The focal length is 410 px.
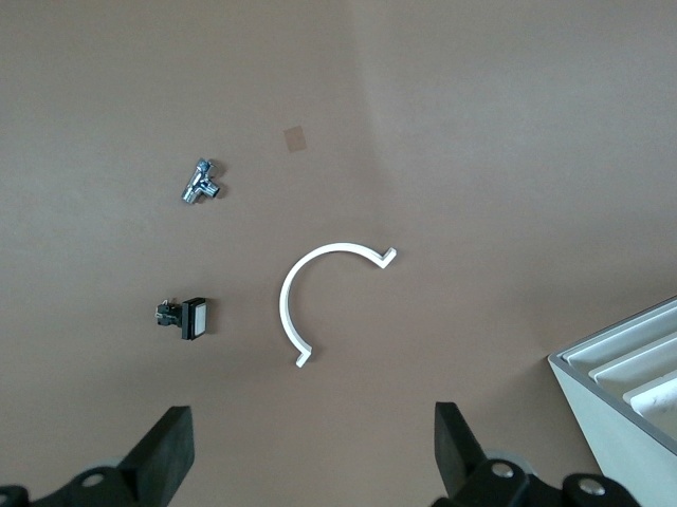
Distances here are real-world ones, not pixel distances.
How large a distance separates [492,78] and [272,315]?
41.6 cm

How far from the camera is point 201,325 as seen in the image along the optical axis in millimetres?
540

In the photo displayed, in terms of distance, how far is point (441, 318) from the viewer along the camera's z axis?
1.813 feet

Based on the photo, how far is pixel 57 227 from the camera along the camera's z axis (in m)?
0.54

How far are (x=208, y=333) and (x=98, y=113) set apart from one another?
1.043 ft

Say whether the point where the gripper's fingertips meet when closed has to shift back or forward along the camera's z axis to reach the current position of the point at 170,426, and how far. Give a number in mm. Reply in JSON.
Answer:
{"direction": "back", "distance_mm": 31}

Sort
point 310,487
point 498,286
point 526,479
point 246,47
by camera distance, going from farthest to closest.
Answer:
point 310,487 > point 498,286 > point 246,47 > point 526,479

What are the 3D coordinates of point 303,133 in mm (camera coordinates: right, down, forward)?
(-49, -159, 521)

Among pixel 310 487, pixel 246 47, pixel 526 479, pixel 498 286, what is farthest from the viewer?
pixel 310 487

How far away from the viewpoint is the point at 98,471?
0.11 meters

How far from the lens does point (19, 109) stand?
51.9cm

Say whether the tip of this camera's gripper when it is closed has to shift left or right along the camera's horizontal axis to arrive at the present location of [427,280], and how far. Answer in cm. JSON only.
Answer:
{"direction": "right", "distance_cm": 12.5}

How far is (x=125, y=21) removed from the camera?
504mm

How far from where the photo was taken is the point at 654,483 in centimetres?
41.1

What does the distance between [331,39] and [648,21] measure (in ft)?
1.28

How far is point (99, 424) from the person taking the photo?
576mm

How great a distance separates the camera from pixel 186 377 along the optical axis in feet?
1.86

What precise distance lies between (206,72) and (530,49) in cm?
40.6

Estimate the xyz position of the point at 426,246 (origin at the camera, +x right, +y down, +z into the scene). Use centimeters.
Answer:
(11.2, -1.5, 54.0)

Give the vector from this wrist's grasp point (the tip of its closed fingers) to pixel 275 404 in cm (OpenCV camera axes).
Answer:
(-8.2, 14.2, 40.6)

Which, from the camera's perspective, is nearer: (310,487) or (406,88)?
(406,88)

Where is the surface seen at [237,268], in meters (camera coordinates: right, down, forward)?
(-0.139, 0.014, 0.545)

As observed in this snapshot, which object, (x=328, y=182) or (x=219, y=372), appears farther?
(x=219, y=372)

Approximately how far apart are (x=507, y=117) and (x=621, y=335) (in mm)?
324

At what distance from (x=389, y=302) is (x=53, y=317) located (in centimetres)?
45.9

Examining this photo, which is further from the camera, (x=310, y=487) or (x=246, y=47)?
(x=310, y=487)

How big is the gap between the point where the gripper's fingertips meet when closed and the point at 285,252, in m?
0.39
